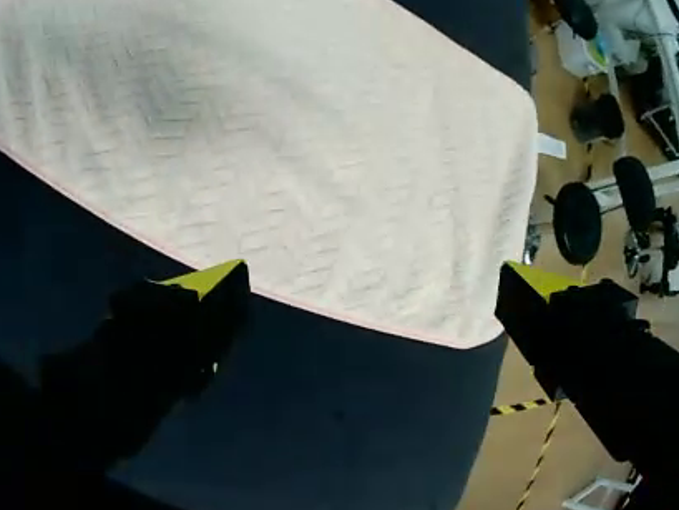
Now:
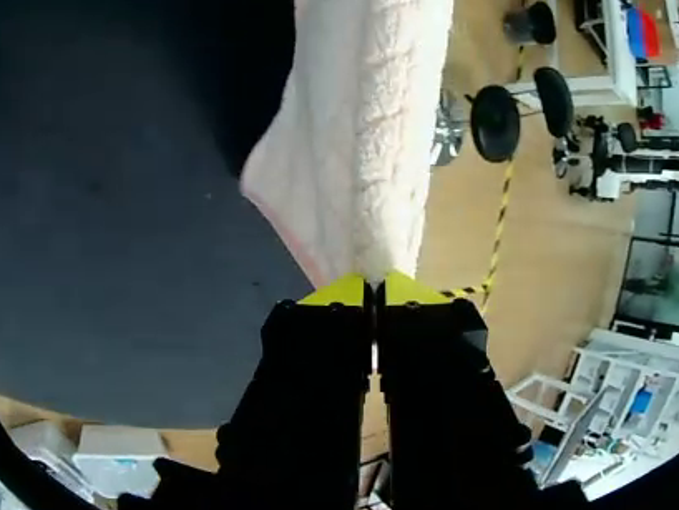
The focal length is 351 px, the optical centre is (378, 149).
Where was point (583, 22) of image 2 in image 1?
[643, 113]
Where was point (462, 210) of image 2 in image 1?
hidden
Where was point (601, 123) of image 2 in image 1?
[669, 214]
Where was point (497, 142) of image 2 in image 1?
[581, 241]
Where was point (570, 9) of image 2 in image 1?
[629, 102]
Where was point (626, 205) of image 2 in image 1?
out of view
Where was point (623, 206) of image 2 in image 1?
out of view
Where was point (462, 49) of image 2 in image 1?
hidden
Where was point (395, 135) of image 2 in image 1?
moved
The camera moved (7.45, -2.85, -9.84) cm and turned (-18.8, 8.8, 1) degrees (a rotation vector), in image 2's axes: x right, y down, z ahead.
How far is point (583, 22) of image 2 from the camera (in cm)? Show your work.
Same point in image 1: (643, 113)
Lens distortion: too large to triangulate
Estimated depth ≈ 214.8 cm
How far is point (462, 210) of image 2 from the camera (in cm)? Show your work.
Same point in image 1: hidden, so can't triangulate
Estimated depth ≈ 157.1 cm
